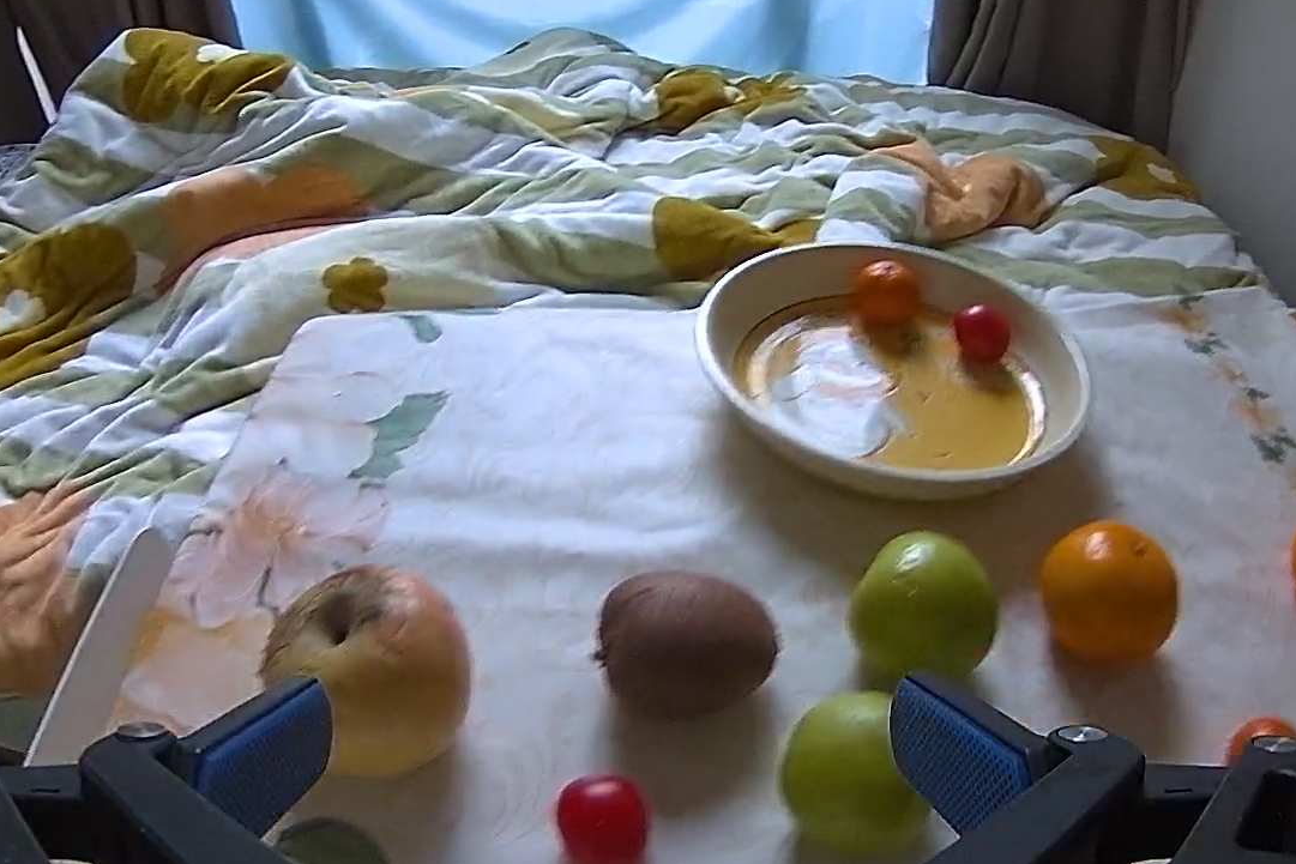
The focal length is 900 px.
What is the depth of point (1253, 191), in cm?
101.7
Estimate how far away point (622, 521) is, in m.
0.37
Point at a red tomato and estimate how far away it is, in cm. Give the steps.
Pixel: (598, 814)
Opposite edges: (558, 829), (648, 829)
Size in the image = 648 − 558 = 90 px
Actual size ≈ 2.7 cm
Distance = focal length × actual size ÷ size in the image = 900 × 2.7 ÷ 90 = 27.0 cm
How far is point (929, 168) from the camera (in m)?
0.95
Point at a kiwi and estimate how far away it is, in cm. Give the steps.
Pixel: (685, 646)
Opposite edges: (598, 635), (777, 655)
Size in the image = √((777 − 598)² + (655 − 635)²) = 180 px
Actual size ≈ 6.1 cm
Distance = focal length × actual size ÷ size in the image = 900 × 6.1 ÷ 180 = 30.5 cm
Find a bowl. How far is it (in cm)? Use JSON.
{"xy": [785, 278], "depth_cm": 47.0}
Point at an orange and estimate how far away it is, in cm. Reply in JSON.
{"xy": [1111, 603], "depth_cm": 28.5}
